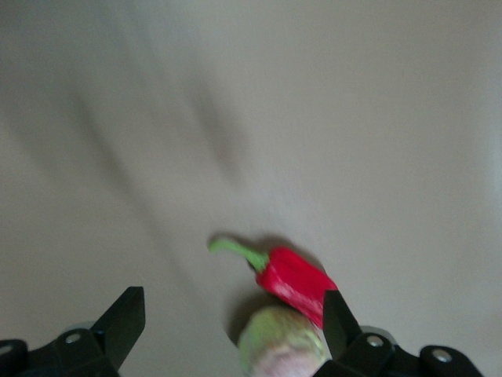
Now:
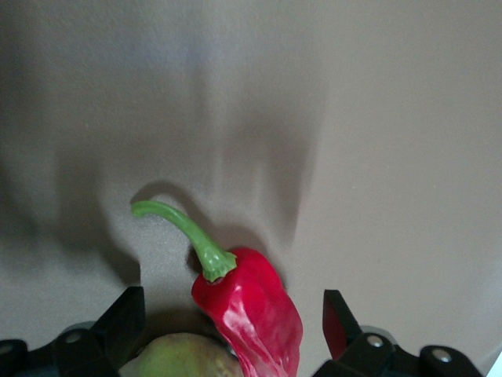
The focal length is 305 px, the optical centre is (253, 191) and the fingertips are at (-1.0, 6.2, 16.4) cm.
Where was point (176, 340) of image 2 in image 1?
[263, 313]
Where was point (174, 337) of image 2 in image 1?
[262, 312]
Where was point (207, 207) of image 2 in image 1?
[246, 234]
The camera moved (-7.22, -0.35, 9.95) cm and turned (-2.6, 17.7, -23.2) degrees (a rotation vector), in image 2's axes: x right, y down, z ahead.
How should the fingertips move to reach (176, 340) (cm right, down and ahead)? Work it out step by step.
Match in image 1: (263, 313)
Lens distortion: small
With the camera's turn undone = (263, 313) rotated by (2.6, -17.7, 23.2) degrees = (120, 279)
Parallax in y = 279 − 340 = -61 px
Pixels from centre = 279 − 191 = 88 px
Depth = (focal length × move down − pixels from centre × move ahead) / parallax = (305 × (-0.35) − 88 × 9.95) / (-61) = (-106.75 − 875.6) / (-61) = -982.35 / (-61) = 16.1 cm
Right of the camera = (x − centre x) × depth / focal length = (176 − 253) × 16.1 / 305 = -4.1 cm
Down from the camera = (y − centre y) × depth / focal length = (340 − 191) × 16.1 / 305 = 7.9 cm
Offset = (right, down, depth) − fingertips = (-4.1, 7.9, 16.1) − (-1.0, 6.2, 16.4) = (-3.1, 1.7, -0.3) cm
Is that point where the fingertips would close? maybe
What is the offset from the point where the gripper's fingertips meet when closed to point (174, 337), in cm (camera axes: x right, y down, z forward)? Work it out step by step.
Match in image 1: (262, 312)
Lens distortion: small
With the camera's turn undone = (262, 312) rotated by (2.6, -17.7, 23.2) degrees = (120, 278)
Parallax in y = 278 − 337 = -59 px
Pixels from centre = 278 − 191 = 87 px
Depth = (focal length × move down − pixels from centre × move ahead) / parallax = (305 × (-0.35) − 87 × 9.95) / (-59) = (-106.75 − 865.65) / (-59) = -972.4 / (-59) = 16.5 cm
Right of the camera = (x − centre x) × depth / focal length = (174 − 253) × 16.5 / 305 = -4.3 cm
Down from the camera = (y − centre y) × depth / focal length = (337 − 191) × 16.5 / 305 = 7.9 cm
Offset = (right, down, depth) − fingertips = (-4.3, 7.9, 16.5) − (-1.0, 6.2, 16.4) = (-3.3, 1.7, 0.1) cm
Is that point where the fingertips would close? maybe
